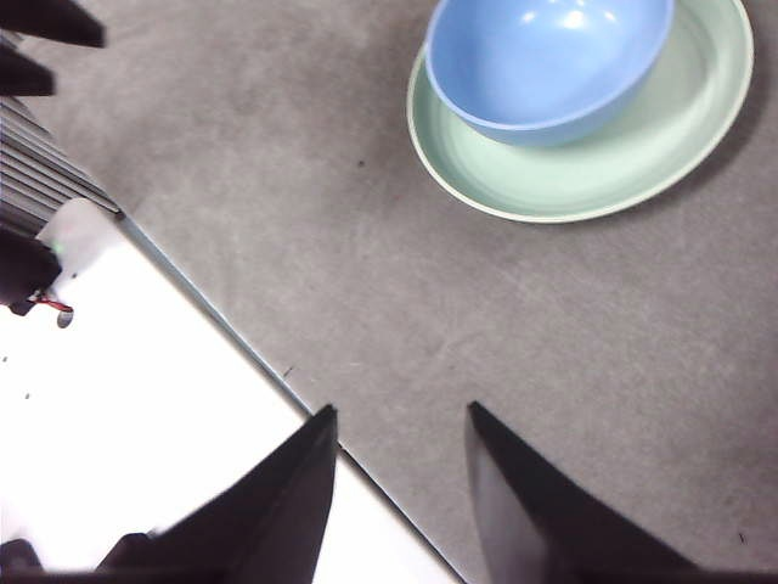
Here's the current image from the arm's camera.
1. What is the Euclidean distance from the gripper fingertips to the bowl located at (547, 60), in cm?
30.9 centimetres
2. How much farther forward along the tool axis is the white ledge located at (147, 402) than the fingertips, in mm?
234 millimetres
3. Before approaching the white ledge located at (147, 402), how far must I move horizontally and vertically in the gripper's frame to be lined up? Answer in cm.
18.0 centimetres to the left; 14.5 centimetres down
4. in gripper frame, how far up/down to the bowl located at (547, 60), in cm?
8.2 centimetres up
